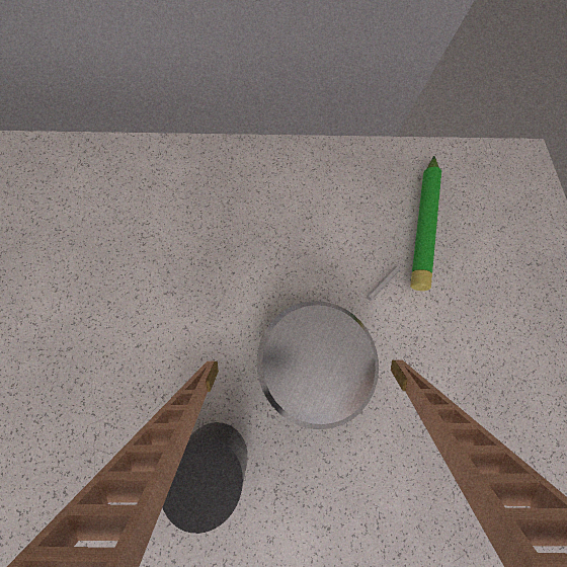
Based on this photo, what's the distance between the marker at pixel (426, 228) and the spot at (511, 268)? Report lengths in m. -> 0.093 m.
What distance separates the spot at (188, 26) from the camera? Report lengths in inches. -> 16.0 in.
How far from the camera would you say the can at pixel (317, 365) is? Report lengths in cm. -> 17.4 cm.
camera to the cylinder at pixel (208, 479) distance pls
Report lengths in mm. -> 151 mm.
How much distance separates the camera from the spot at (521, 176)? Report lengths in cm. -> 27.0 cm.
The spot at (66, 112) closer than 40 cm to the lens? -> No.
